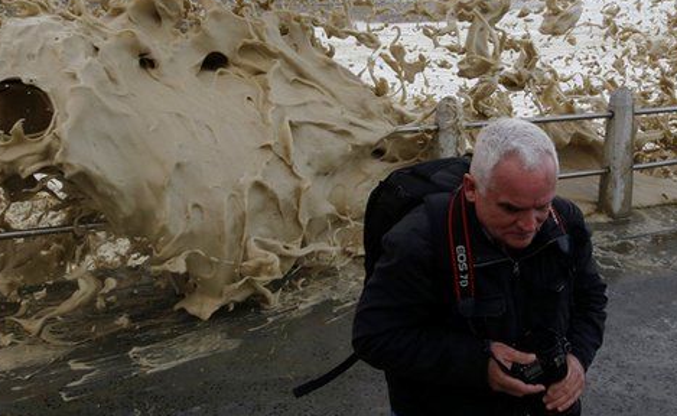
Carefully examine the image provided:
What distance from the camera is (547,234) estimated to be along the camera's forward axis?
79.6 inches

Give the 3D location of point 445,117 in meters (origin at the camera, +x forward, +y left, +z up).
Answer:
(5.73, -0.93, 0.79)

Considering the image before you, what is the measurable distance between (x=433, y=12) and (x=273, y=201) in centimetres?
284

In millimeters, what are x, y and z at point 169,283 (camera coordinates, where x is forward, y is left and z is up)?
(5218, 1277, -555)

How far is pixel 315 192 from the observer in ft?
17.3

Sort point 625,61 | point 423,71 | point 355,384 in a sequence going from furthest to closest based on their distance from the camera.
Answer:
point 625,61
point 423,71
point 355,384

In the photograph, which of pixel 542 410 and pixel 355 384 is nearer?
pixel 542 410

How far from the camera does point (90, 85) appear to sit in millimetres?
4304

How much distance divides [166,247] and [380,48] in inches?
109

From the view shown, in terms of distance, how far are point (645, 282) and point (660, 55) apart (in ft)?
13.9

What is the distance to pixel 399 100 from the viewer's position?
6.27 m

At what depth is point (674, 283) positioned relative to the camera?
5.28 metres

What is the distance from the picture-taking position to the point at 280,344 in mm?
4493

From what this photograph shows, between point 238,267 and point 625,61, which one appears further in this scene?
point 625,61

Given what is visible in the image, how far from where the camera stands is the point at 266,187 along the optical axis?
487 centimetres

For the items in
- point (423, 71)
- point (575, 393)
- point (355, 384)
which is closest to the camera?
point (575, 393)

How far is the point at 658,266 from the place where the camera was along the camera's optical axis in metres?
5.62

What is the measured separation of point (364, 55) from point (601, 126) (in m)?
3.07

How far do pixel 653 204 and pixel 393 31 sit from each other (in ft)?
11.1

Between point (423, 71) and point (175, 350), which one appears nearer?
point (175, 350)

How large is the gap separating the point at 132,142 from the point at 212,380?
5.24 feet

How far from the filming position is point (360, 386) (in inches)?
157

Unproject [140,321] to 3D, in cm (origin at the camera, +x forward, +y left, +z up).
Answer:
(486, 138, -77)
